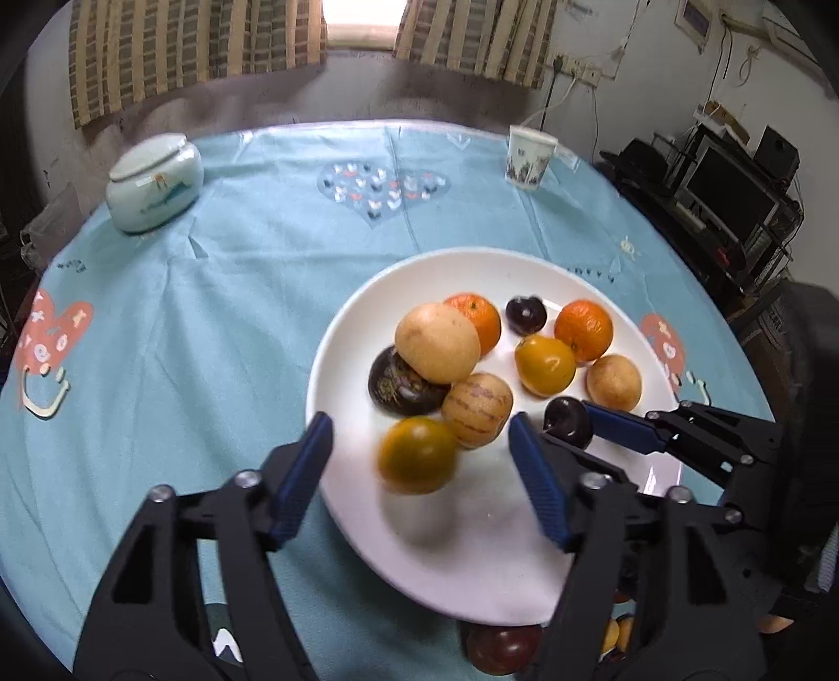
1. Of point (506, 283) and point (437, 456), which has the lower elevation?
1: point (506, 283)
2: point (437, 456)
1: point (506, 283)
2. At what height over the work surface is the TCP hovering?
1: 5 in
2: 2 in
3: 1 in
2: 2 in
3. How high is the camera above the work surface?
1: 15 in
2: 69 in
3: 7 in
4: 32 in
3: 7 in
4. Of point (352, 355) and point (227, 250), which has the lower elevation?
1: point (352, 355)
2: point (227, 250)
2: point (227, 250)
